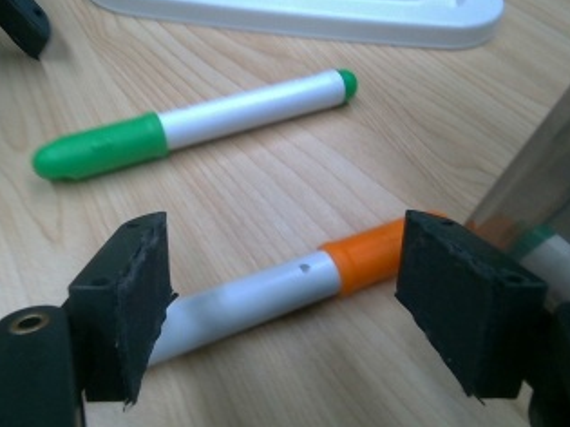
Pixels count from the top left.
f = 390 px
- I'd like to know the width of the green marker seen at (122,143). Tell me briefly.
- 1.4 cm, roughly.
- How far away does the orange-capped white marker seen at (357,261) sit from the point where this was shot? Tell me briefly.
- Roughly 12.3 cm from the viewpoint.
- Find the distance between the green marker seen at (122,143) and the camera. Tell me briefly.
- The depth is 14.3 cm.
